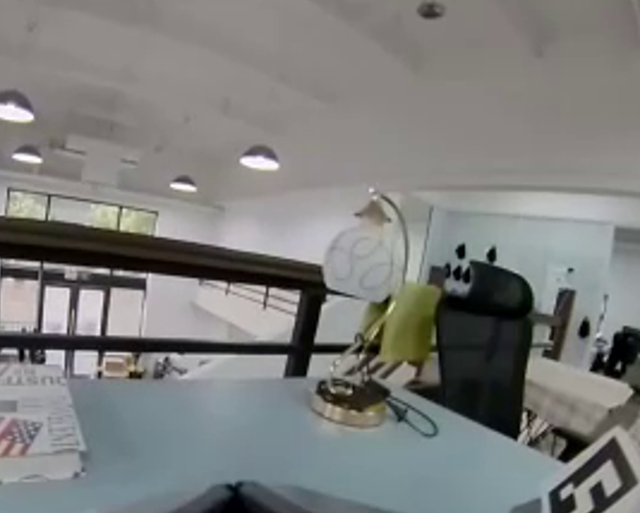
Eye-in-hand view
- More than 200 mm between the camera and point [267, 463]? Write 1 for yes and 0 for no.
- 1
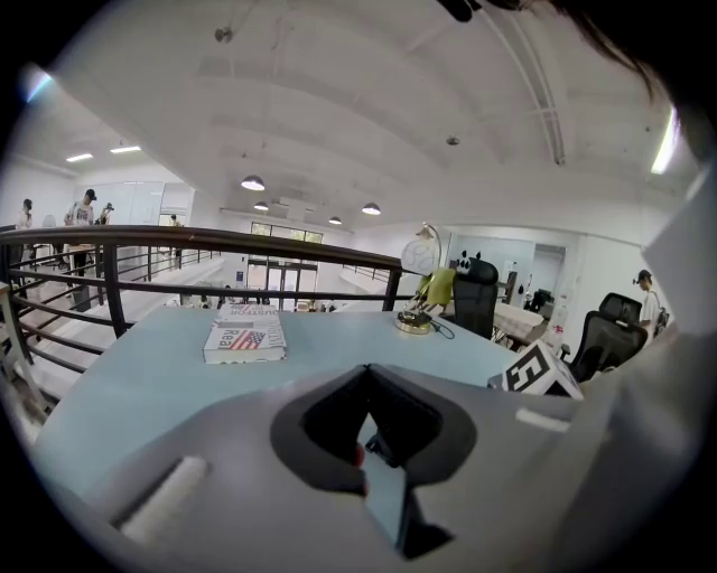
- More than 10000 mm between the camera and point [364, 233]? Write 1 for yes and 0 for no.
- 0
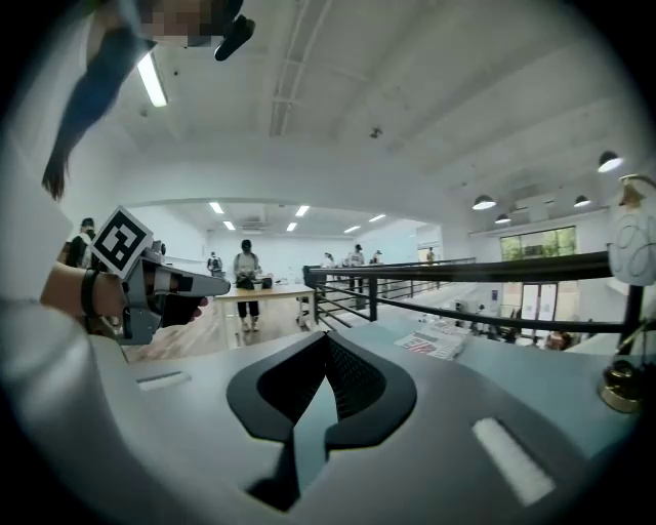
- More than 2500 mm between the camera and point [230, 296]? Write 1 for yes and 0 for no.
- 0
